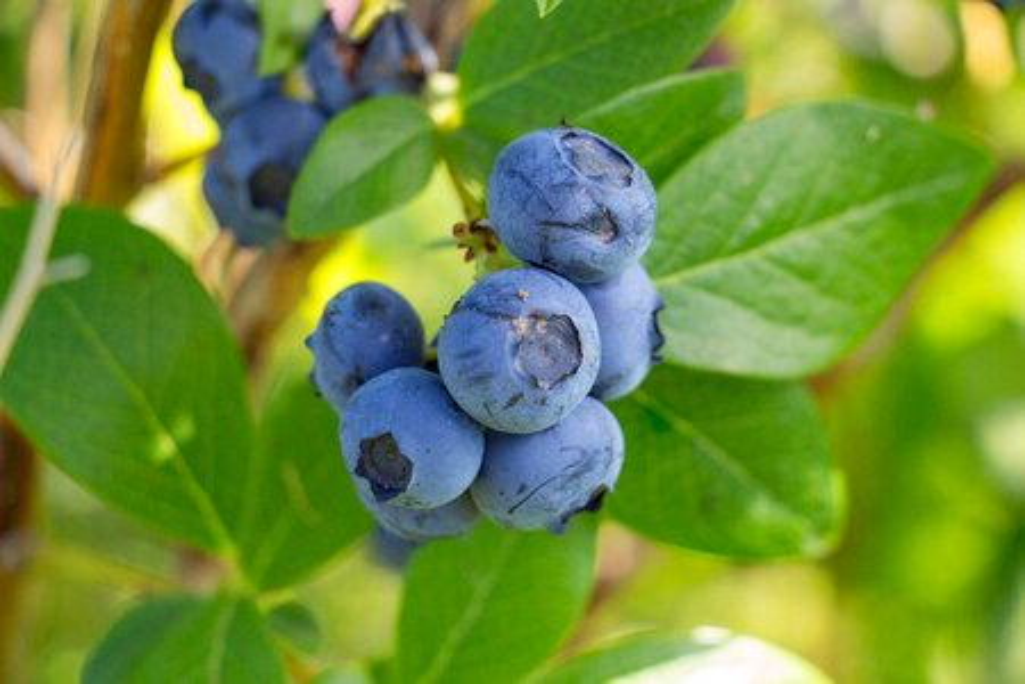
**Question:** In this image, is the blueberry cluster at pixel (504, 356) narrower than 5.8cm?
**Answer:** yes

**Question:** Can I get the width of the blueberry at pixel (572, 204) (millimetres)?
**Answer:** Something like 16mm.

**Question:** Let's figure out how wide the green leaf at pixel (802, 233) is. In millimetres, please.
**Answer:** It's about 26mm across.

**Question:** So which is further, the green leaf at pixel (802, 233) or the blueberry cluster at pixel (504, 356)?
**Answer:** The green leaf is the farther one.

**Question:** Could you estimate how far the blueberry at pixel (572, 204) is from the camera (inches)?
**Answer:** It's 9.3in away.

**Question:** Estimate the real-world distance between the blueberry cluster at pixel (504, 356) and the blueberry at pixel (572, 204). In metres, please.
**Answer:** About 0.016m apart.

